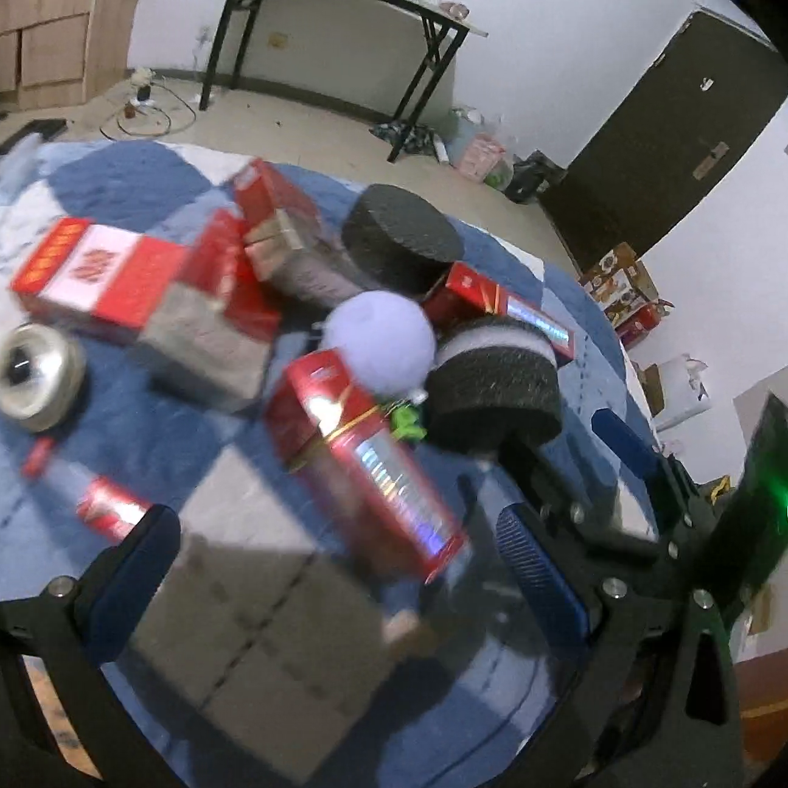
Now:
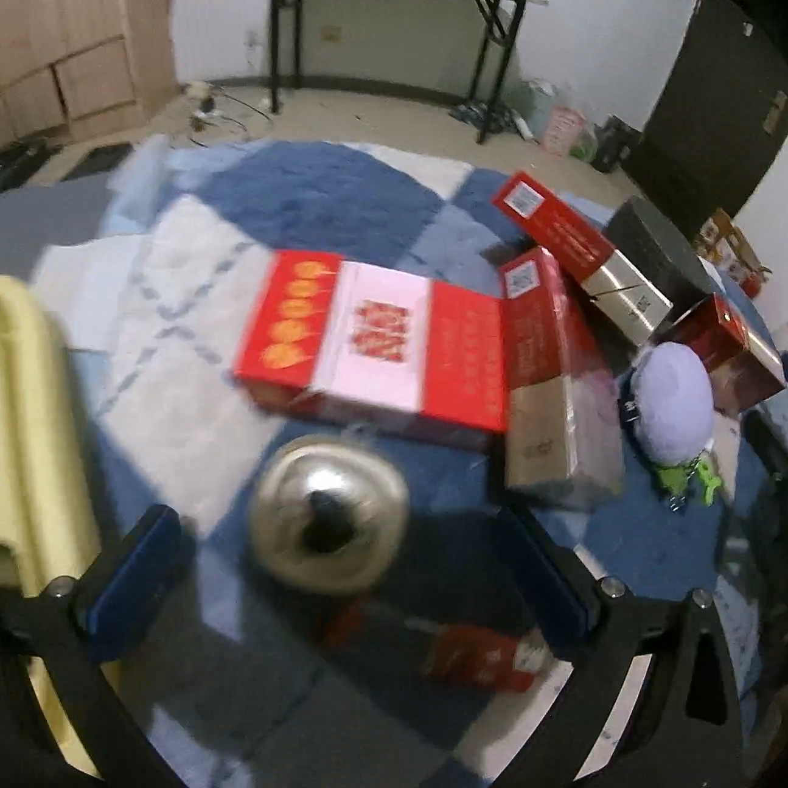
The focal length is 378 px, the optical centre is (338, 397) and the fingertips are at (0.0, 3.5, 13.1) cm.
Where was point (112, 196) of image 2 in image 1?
out of view
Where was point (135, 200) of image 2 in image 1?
[10, 181]
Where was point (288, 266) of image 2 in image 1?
[61, 227]
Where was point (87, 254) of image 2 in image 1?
out of view
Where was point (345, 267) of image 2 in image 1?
[92, 228]
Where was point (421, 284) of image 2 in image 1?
[133, 238]
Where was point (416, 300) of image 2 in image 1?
[124, 248]
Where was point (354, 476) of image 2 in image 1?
[38, 342]
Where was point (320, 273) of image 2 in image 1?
[76, 231]
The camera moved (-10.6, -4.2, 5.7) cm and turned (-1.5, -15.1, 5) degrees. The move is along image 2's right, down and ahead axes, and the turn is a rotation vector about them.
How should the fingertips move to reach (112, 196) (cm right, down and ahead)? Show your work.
Same point in image 1: out of view, so can't triangulate
Depth ~ 19.4 cm
Right of the camera ~ -15.4 cm
Down from the camera ~ -13.6 cm
Offset = (right, down, depth) - fingertips = (-15.4, -13.6, 19.4) - (0.0, 3.5, 13.1) = (-15.4, -17.1, 6.3) cm
Is that point where the fingertips would close? no
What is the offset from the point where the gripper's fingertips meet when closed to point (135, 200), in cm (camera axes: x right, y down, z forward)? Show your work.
Same point in image 1: (10, 181)
Lens distortion: too large to triangulate
Depth ~ 17.5 cm
Right of the camera ~ -11.9 cm
Down from the camera ~ -11.5 cm
Offset = (right, down, depth) - fingertips = (-11.9, -11.5, 17.5) - (0.0, 3.5, 13.1) = (-11.9, -15.0, 4.4) cm
Is that point where the fingertips would close? no
